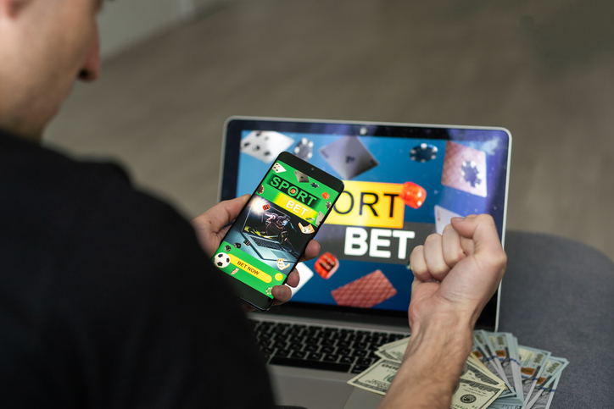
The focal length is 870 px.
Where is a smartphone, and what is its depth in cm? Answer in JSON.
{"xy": [276, 228], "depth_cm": 96.2}
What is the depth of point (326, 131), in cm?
110.6
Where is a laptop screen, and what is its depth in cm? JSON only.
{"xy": [376, 199], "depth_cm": 108.4}
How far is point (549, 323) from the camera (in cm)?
102.9
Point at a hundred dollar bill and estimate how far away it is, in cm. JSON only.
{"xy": [516, 367], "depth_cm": 93.0}
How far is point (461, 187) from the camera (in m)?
1.058
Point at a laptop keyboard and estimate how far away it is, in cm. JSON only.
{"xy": [320, 345], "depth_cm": 101.7}
